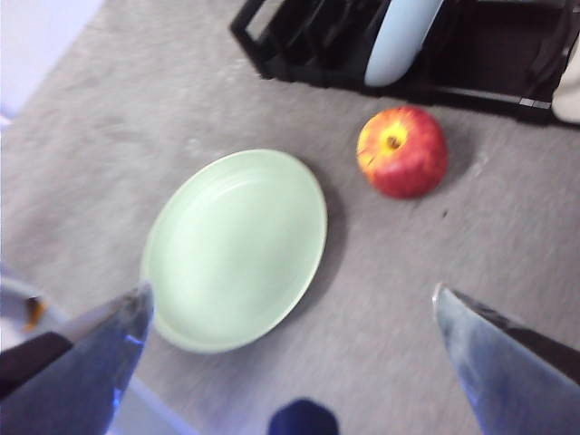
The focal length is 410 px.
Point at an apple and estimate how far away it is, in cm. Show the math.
Location: (401, 149)
Opposite edges: (402, 106), (402, 198)
Apparent span = 198 - 106 = 92 px
Physical span ≈ 7.3 cm
Distance from the camera = focal length · physical span / apparent span = 410 · 7.3 / 92 = 32.5 cm
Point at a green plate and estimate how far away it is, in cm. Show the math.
Location: (234, 248)
Opposite edges: (169, 340), (297, 161)
Apparent span = √((297 - 169)² + (340 - 161)²) = 220 px
Physical span ≈ 20.9 cm
Distance from the camera = focal length · physical span / apparent span = 410 · 20.9 / 220 = 39.0 cm
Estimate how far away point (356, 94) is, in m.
0.44
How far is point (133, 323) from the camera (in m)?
0.11
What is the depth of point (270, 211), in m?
0.42
